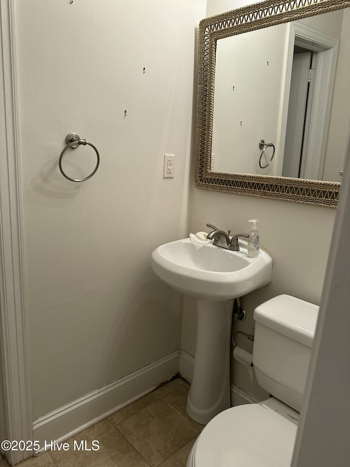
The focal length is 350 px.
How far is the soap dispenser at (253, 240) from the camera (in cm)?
149.6
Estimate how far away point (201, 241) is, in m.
1.69
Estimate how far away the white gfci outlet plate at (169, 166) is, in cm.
169.5
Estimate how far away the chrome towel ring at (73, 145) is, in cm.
131.8
